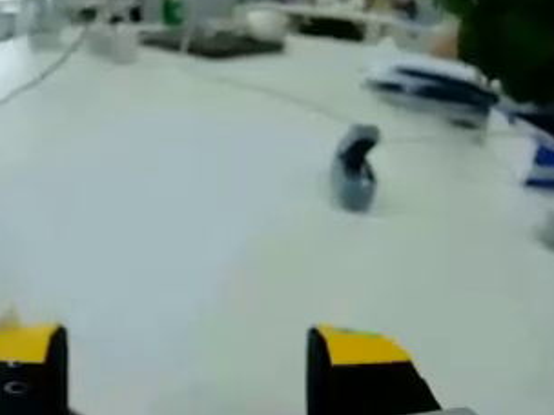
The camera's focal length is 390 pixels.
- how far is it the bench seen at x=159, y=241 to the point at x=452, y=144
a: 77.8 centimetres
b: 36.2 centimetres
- b
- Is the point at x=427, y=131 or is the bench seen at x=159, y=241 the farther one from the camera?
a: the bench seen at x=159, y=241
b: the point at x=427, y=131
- b
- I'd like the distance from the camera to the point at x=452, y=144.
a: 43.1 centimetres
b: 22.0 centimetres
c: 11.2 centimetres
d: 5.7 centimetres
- a
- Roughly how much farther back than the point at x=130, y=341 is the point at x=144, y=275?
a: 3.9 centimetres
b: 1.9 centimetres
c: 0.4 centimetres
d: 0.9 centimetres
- a
